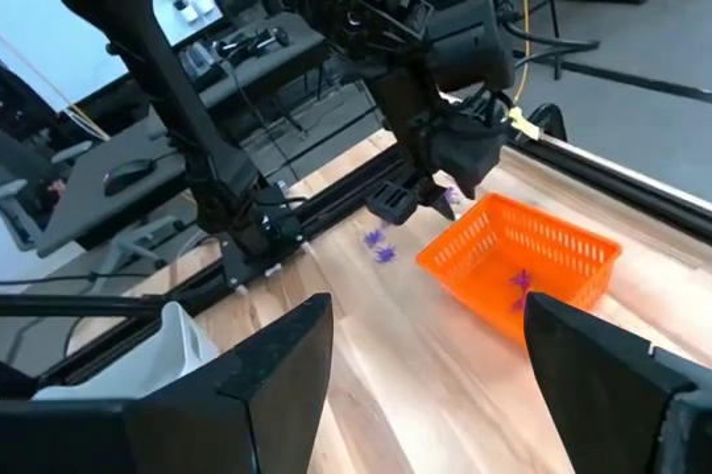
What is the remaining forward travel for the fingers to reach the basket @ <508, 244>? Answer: About 0.332 meters.
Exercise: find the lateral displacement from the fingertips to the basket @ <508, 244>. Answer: 0.111 meters right.
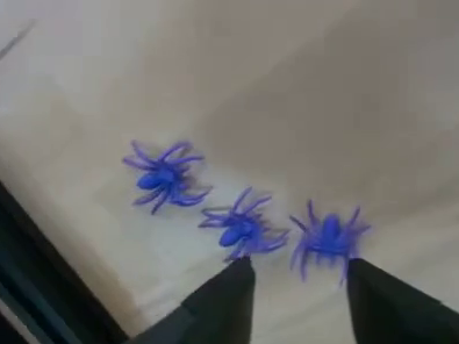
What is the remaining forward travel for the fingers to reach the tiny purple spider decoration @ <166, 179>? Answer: About 0.041 meters.
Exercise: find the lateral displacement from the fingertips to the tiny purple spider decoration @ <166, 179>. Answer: 0.050 meters left.
